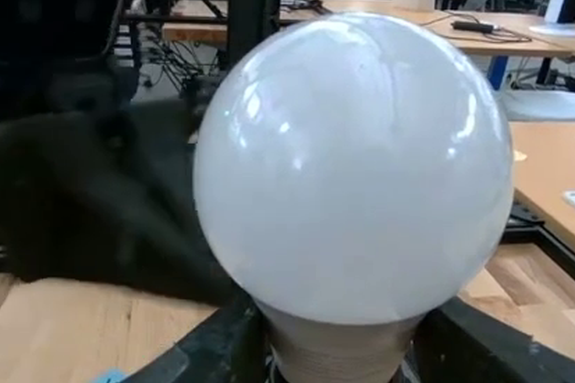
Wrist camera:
The physical width of the bulb comes out to 2.0 inches.
The camera sees the bulb at a depth of 2.5 inches.
